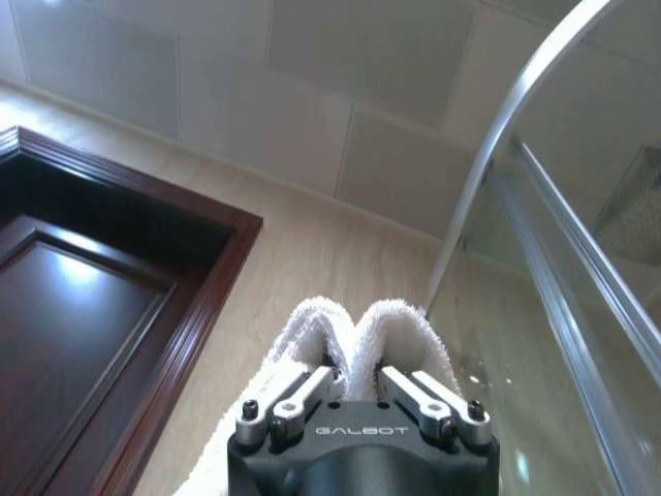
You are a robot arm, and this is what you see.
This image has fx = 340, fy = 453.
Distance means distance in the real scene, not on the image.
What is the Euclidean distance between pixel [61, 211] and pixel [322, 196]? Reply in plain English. Taking depth into account, pixel [61, 211] and pixel [322, 196] are 71.2 centimetres apart.
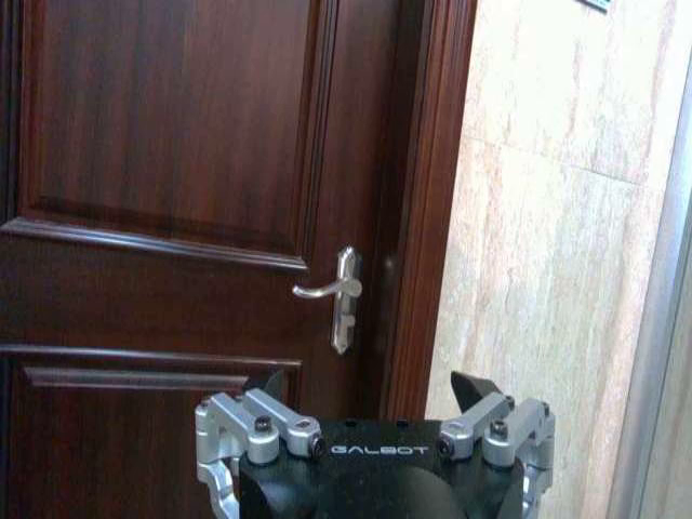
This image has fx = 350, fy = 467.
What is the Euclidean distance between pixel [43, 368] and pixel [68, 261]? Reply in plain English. Taking depth into account, pixel [43, 368] and pixel [68, 261] are 12.6 centimetres apart.
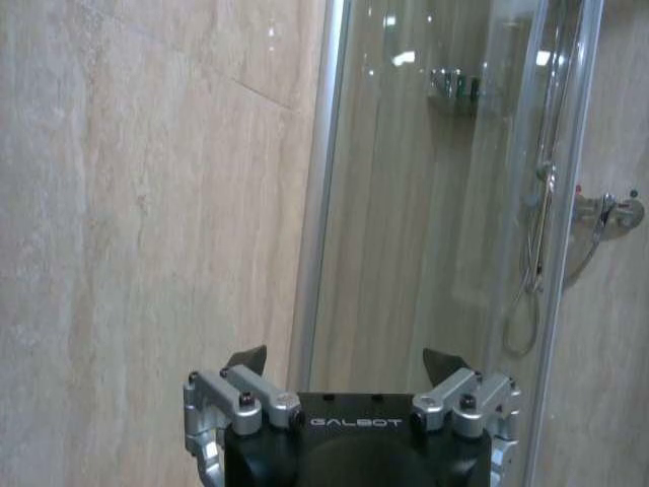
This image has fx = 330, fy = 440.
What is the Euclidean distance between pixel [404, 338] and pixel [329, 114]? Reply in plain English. Taking depth into account, pixel [404, 338] and pixel [329, 114] are 37.4 centimetres apart.
